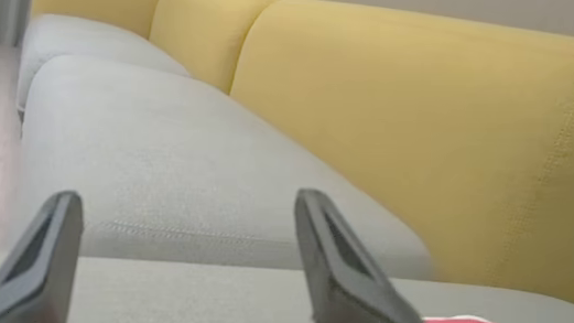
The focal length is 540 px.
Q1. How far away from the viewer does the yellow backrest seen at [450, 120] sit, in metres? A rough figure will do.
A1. About 0.93 m

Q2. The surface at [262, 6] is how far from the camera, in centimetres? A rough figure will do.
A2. About 172 cm

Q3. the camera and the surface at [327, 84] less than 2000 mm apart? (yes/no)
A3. Yes

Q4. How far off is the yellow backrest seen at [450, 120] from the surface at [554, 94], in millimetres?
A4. About 160 mm

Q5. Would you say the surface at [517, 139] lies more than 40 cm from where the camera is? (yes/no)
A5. Yes

